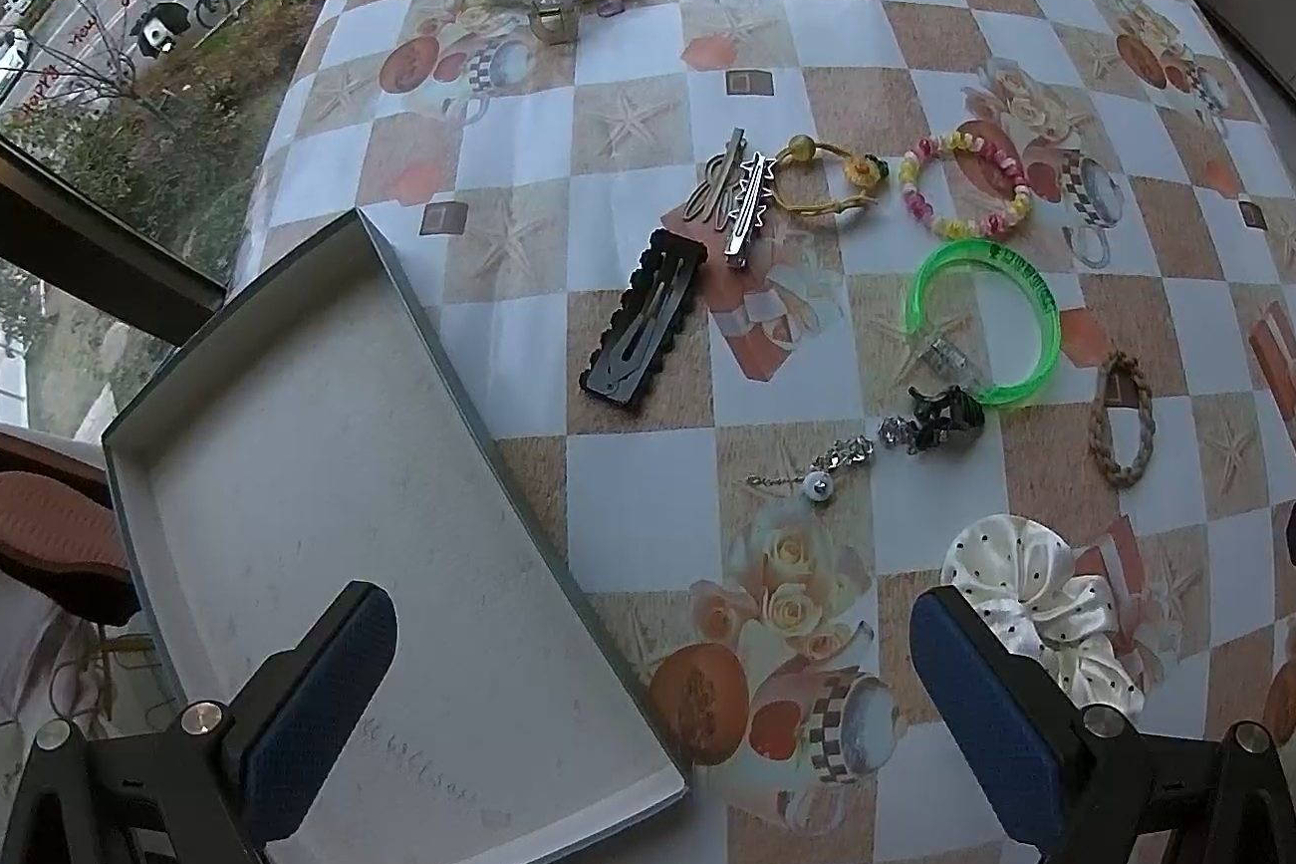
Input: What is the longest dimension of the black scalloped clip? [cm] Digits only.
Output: 8.1
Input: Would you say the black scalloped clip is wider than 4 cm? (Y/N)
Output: N.
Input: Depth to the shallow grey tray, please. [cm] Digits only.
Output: 26.9
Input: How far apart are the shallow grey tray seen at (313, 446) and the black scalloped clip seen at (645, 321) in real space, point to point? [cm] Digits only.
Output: 17.2
